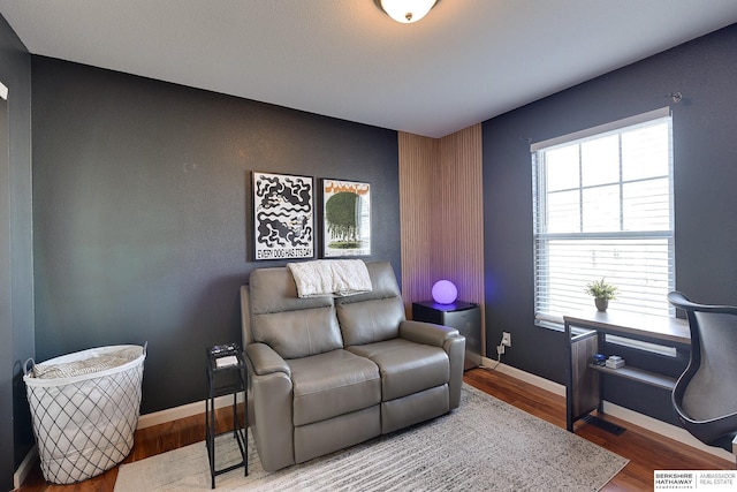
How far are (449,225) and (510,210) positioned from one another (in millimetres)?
784

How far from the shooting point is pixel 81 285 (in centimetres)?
220

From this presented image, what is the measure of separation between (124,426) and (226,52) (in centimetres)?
234

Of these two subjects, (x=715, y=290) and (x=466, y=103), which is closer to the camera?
(x=715, y=290)

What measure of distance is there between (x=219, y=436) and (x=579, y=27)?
335 cm

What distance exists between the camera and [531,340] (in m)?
3.01

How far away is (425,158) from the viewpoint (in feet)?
12.7

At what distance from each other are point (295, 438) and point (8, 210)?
76.6 inches

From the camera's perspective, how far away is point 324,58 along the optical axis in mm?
2170

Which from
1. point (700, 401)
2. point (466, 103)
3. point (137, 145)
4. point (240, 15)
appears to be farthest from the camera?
point (466, 103)

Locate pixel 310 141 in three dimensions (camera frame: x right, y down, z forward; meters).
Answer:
(-0.53, -0.96, 3.08)

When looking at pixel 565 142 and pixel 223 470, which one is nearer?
pixel 223 470

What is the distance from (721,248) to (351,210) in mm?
2621

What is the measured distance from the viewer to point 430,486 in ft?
5.71

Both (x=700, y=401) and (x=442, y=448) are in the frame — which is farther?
(x=442, y=448)

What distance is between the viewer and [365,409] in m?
2.06

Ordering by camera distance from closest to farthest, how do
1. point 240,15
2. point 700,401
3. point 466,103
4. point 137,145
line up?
point 700,401 → point 240,15 → point 137,145 → point 466,103

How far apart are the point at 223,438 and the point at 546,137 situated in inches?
133

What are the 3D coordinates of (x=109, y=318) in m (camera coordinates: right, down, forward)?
(-1.76, 0.49, 2.28)

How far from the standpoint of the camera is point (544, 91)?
2727 mm

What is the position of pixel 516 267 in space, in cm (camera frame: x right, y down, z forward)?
(138, 20, 312)

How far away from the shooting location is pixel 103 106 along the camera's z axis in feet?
7.47

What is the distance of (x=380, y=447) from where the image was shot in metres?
2.07
